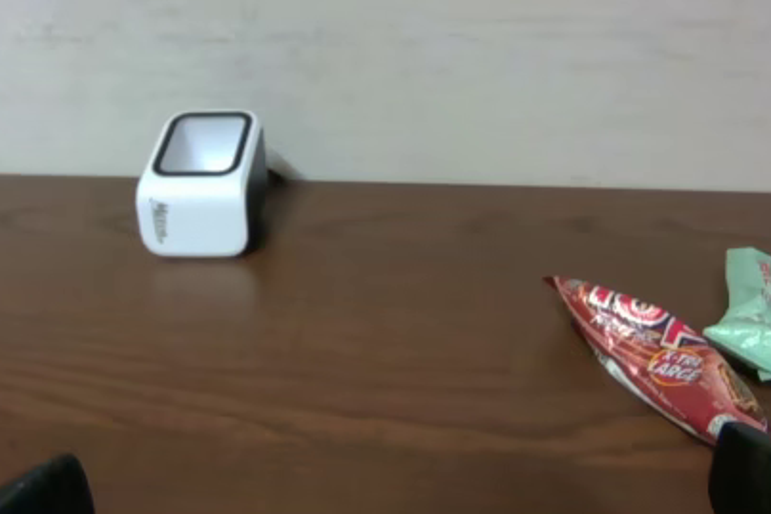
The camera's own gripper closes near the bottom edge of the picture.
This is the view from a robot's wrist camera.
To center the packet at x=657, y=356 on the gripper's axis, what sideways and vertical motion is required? Right: 15.1 centimetres and down: 11.4 centimetres
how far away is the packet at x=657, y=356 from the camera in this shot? Around 34.1 centimetres
